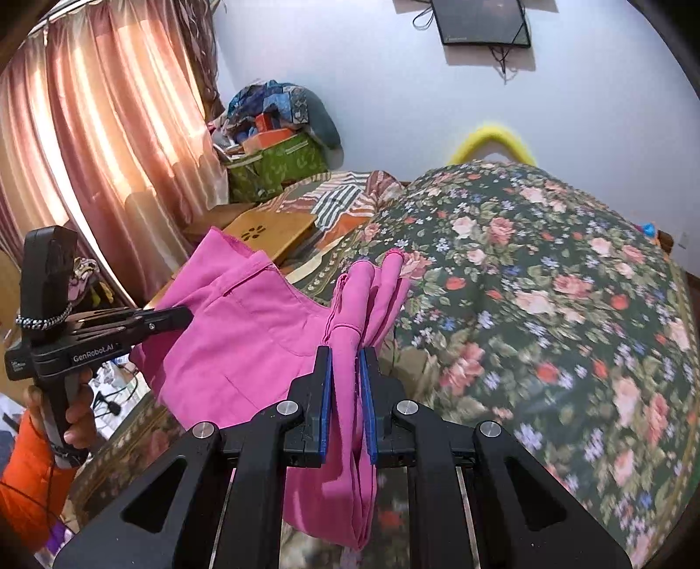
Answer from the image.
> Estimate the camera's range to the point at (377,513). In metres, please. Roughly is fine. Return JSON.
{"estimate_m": 0.17}
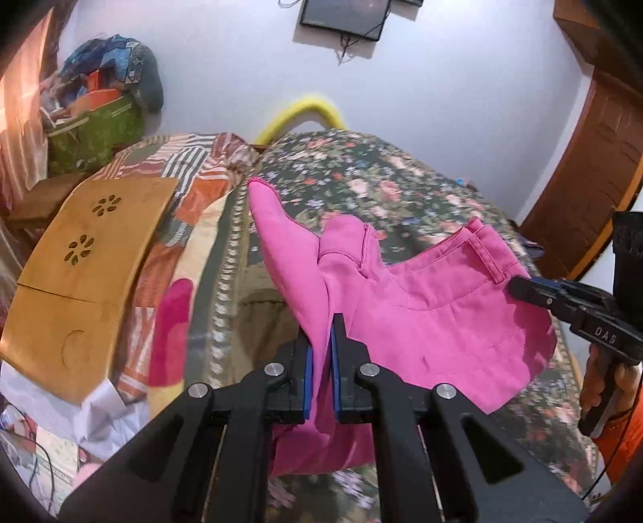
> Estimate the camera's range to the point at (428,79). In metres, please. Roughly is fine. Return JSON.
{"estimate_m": 1.04}
